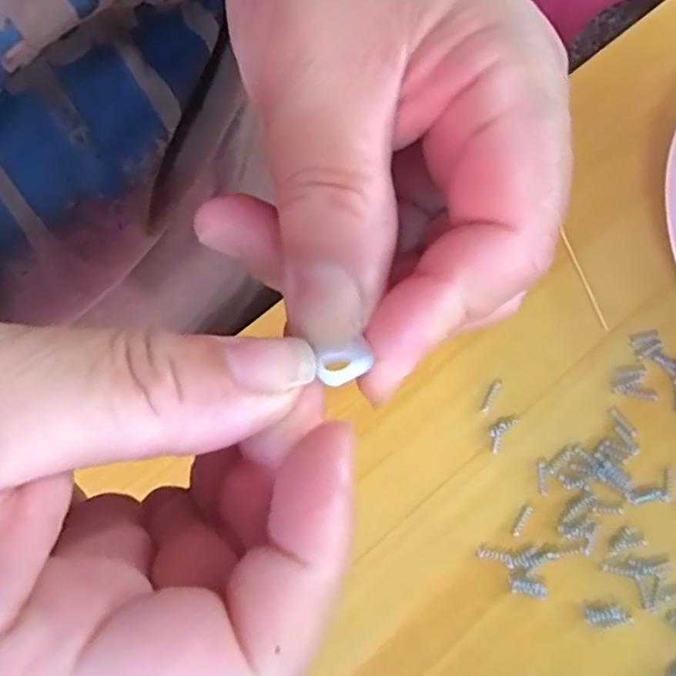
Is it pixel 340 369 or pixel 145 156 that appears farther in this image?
pixel 145 156

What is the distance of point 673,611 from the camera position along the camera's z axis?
20.4cm

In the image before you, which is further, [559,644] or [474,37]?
[559,644]

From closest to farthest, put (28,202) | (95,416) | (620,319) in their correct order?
(95,416), (28,202), (620,319)

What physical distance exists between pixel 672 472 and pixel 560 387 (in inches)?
1.88

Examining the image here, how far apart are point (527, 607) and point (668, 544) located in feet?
0.179

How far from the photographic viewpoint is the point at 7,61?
0.470ft

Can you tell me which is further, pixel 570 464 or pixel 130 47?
pixel 570 464

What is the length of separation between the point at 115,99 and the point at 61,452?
13.4 cm

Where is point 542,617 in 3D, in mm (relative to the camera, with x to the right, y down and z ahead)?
(69, 95, 205)

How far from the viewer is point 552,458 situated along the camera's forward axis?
219 mm

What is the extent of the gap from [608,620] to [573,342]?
98 mm

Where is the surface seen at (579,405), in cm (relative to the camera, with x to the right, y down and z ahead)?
(9.0, 2.5, 22.4)

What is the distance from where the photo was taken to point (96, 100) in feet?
0.604

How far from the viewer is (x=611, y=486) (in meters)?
0.214

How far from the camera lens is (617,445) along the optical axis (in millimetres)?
219

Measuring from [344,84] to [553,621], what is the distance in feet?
0.606

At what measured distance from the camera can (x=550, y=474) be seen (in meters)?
0.217

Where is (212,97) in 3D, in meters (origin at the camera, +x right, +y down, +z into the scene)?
(-0.043, -0.082, 0.205)

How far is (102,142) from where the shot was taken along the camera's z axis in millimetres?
186

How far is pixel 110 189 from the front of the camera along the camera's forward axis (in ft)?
0.618

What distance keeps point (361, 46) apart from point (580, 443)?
0.540ft

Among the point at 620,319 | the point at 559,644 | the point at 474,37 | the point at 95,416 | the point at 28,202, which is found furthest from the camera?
the point at 620,319
